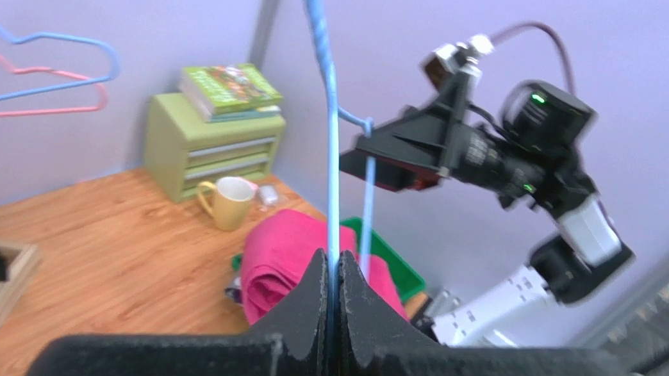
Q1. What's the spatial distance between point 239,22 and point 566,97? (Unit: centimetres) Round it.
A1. 83 cm

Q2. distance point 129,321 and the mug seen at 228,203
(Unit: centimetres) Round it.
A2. 30 cm

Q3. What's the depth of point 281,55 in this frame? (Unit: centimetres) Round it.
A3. 108 cm

